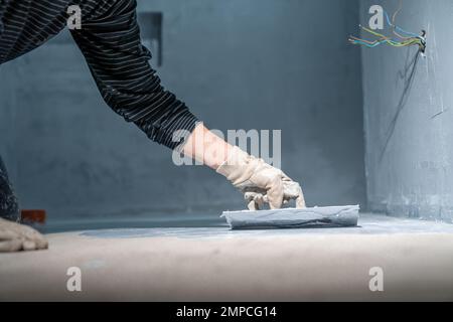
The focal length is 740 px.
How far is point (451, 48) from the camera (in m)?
1.56
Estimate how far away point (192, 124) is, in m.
1.48
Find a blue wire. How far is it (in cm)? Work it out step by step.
Pixel: (399, 28)
Edge pixels: (384, 12), (418, 37)
Size in the image = √((418 − 384)² + (37 − 12)²) = 42 px
Actual size ≈ 9.9 cm
Distance = focal length × actual size / size in the image = 740 × 9.9 / 42 = 174.4 cm
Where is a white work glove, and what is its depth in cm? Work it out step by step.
Pixel: (260, 181)
Edge pixels: (223, 162), (304, 206)
Size in the image = √((304 − 223)² + (206 − 162)²) = 92 px
Actual size ≈ 18.9 cm
Distance = focal length × actual size / size in the image = 740 × 18.9 / 92 = 152.0 cm
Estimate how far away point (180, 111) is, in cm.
149.1
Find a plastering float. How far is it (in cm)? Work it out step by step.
Pixel: (294, 217)
Edge pixels: (221, 216), (357, 215)
Size in the image = √((357 − 221)² + (216 − 215)²) = 136 px
Actual size ≈ 25.7 cm
Distance = focal length × actual size / size in the image = 740 × 25.7 / 136 = 139.8 cm
